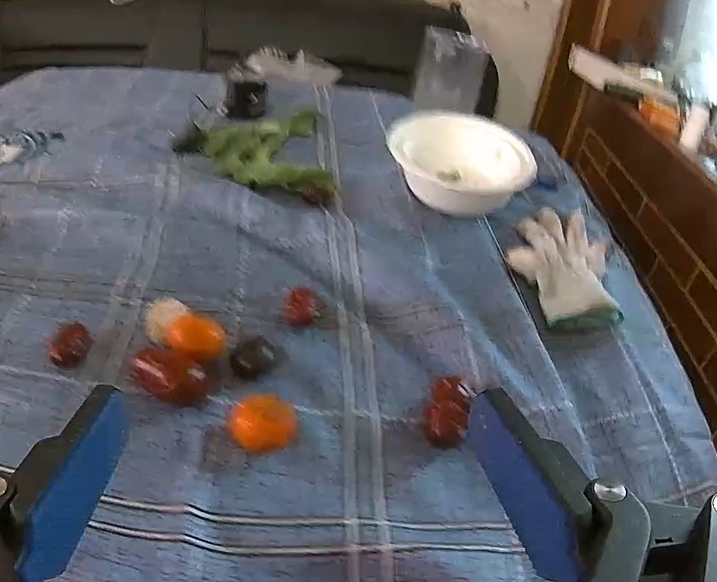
Query: How far away does the point at (309, 164) sit from the point where this was shot?
Result: Looks like 0.475 m.
Query: Relative to the camera, is the point at (429, 1) farther off than the point at (647, 29)? (Y/N)
Result: Y.
Query: How far is the point at (146, 447) from where the picture was taken?
Result: About 0.211 m from the camera.
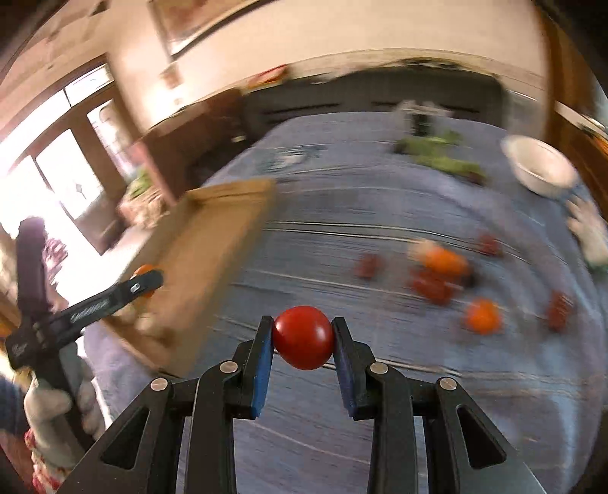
Query: How far away does the point at (311, 284) sit from the point where this was shot?
Result: Looks like 0.240 m.
Query: Relative to the camera, is the point at (119, 236) farther off than the point at (322, 102)? (Y/N)
Result: Y.
Query: How far is the point at (341, 363) from where the picture was taken?
Result: About 0.086 m from the camera.
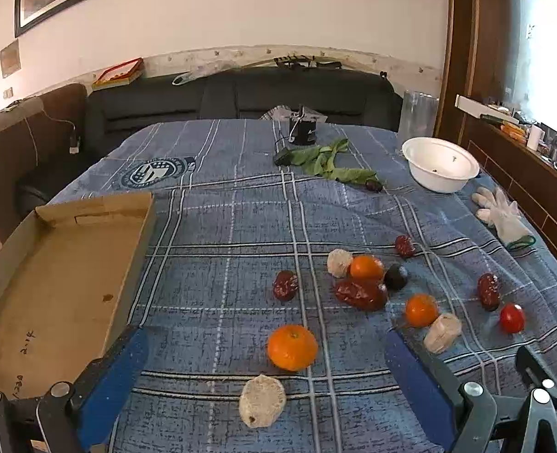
Query: How far away does the point at (326, 58) sit from the point where this was shot?
Result: Looks like 1.339 m.
Query: Relative to the camera, is the point at (112, 288) farther off than the point at (184, 155)? (Y/N)
Result: N.
Query: How far is the point at (427, 305) from where the picture was taken?
Result: About 0.211 m from the camera.
